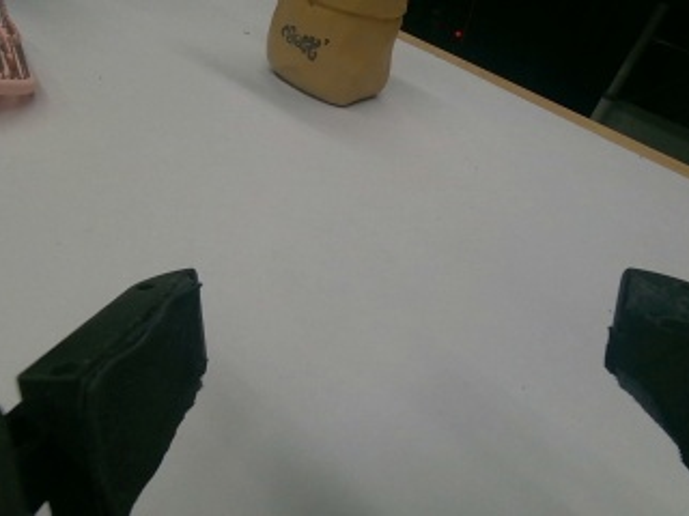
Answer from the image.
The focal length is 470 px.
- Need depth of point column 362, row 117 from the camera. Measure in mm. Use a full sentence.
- Measured from the camera, point column 362, row 117 is 308 millimeters away.
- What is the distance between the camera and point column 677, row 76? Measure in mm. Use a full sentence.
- The image puts point column 677, row 76 at a depth of 1355 millimeters.
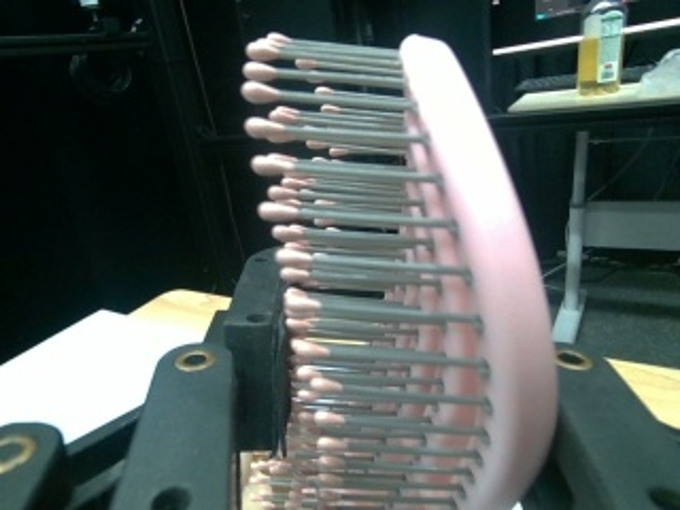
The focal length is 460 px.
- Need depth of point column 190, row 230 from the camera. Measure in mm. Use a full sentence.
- Measured from the camera, point column 190, row 230 is 1422 millimeters away.
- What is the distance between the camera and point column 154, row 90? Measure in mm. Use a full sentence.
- The image puts point column 154, row 90 at a depth of 1250 millimeters.
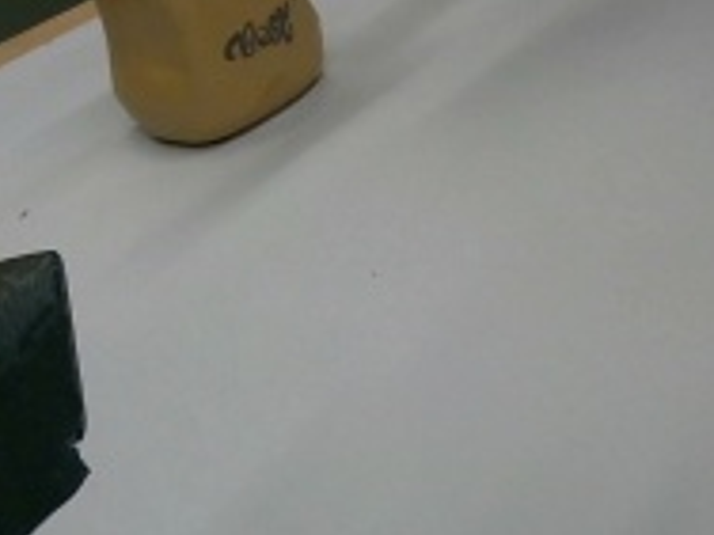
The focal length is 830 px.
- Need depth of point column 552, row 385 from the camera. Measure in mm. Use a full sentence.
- Measured from the camera, point column 552, row 385 is 192 millimeters away.
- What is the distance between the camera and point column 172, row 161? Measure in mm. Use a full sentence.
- The image puts point column 172, row 161 at a depth of 317 millimeters.
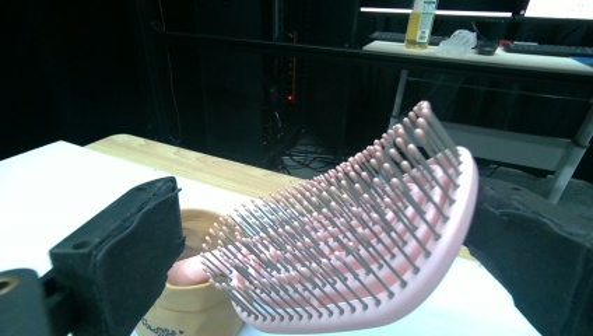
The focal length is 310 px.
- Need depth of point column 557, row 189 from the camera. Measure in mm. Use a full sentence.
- Measured from the camera, point column 557, row 189 is 1337 millimeters away.
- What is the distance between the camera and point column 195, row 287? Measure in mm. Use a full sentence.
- The image puts point column 195, row 287 at a depth of 161 millimeters.
